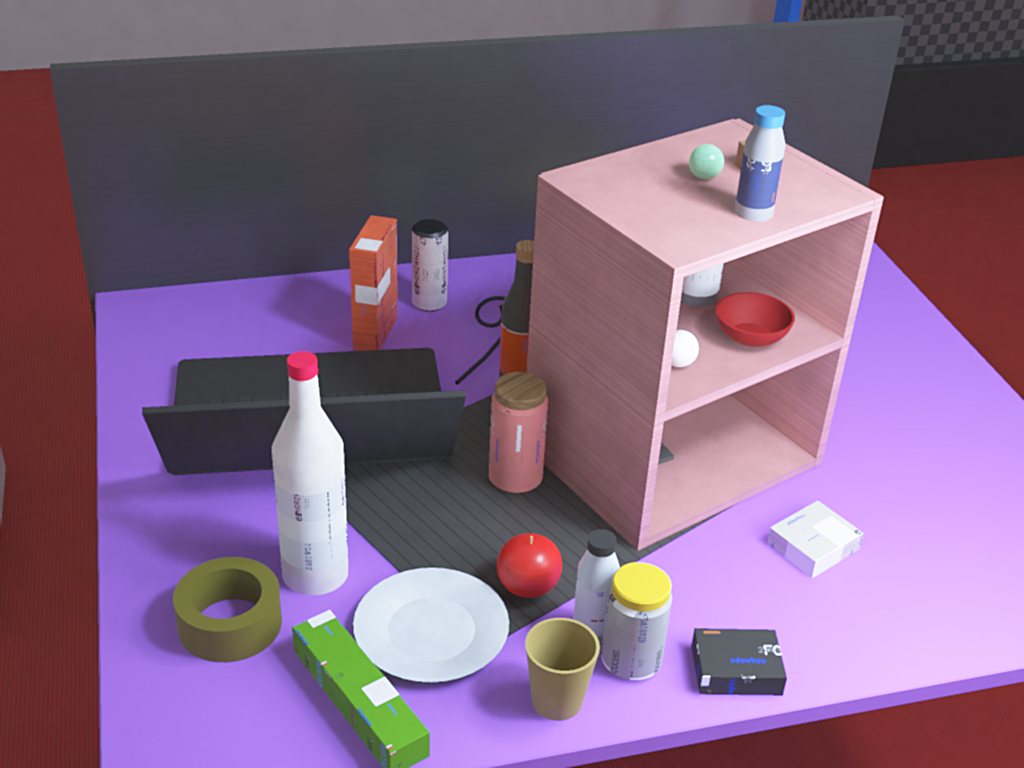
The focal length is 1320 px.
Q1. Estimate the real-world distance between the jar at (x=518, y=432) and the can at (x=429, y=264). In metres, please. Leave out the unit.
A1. 0.44

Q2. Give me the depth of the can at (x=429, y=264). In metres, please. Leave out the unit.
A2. 1.94

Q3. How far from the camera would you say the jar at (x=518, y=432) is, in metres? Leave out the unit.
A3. 1.59

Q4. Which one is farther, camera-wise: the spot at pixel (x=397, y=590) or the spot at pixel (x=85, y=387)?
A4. spot at pixel (x=85, y=387)

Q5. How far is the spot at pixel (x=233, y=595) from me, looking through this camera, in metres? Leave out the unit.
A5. 1.49

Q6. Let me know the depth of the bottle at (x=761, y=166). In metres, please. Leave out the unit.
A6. 1.40

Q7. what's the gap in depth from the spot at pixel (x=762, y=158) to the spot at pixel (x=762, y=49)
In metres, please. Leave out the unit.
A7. 0.65

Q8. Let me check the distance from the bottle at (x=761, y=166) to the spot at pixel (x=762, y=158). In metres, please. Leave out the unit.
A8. 0.01

